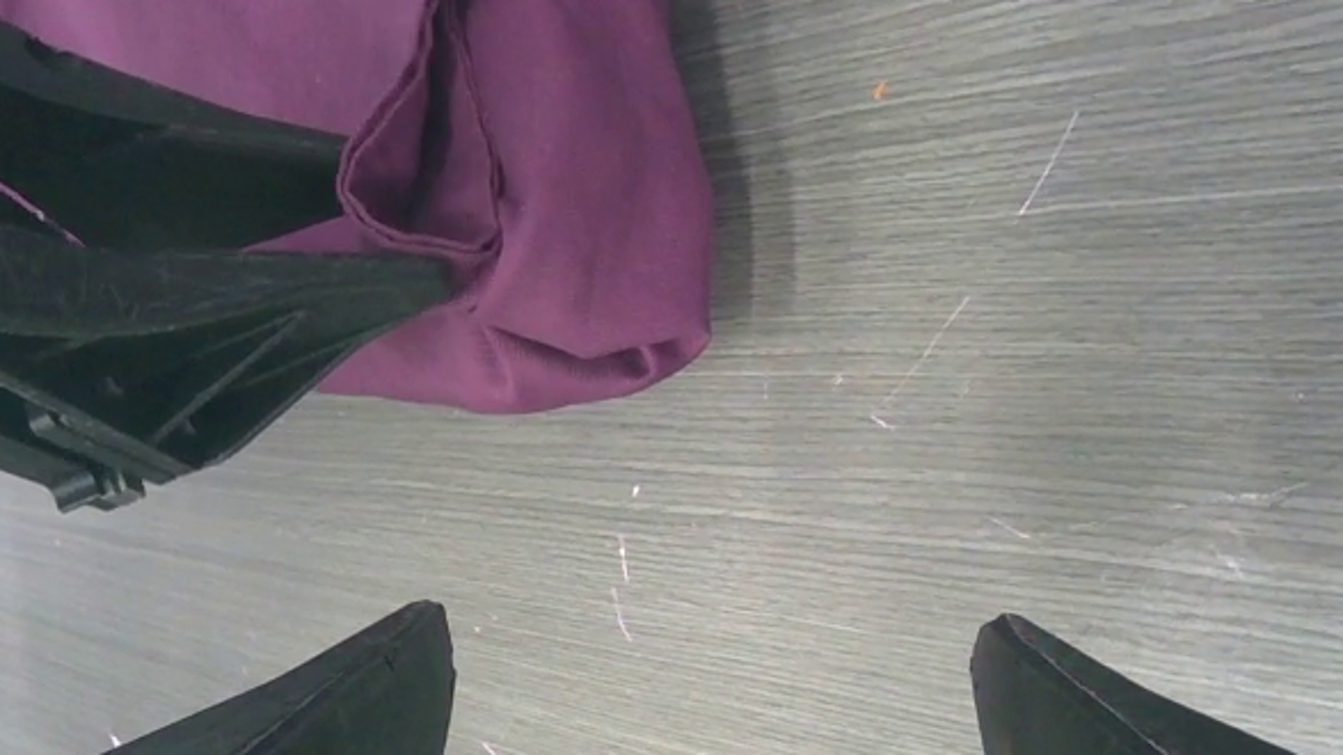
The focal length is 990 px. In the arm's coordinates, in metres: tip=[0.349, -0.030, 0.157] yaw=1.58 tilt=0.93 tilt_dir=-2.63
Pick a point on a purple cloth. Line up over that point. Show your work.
Purple cloth: at (488, 69)
Going straight down, the gripper lands at: (1006, 539)
Gap right in the image: about -0.108 m
Gap up in the image: about 0.121 m
Image right, in the arm's axes = (cos(yaw), sin(yaw)) = (cos(1.58), sin(1.58)) = (-0.009, 1.000)
Image up, in the arm's axes = (-sin(yaw), cos(yaw)) = (-1.000, -0.009)
Move = gap right * image right + gap up * image up = -0.108 * (-0.009, 1.000) + 0.121 * (-1.000, -0.009) = (-0.120, -0.109) m
Goal = tip + move = (0.349, -0.030) + (-0.120, -0.109) = (0.229, -0.139) m
Distance to move = sqrt((-0.120)^2 + (-0.109)^2) = 0.162 m
Lined up already (within 0.02 m)? 0.162 >= 0.02, so no
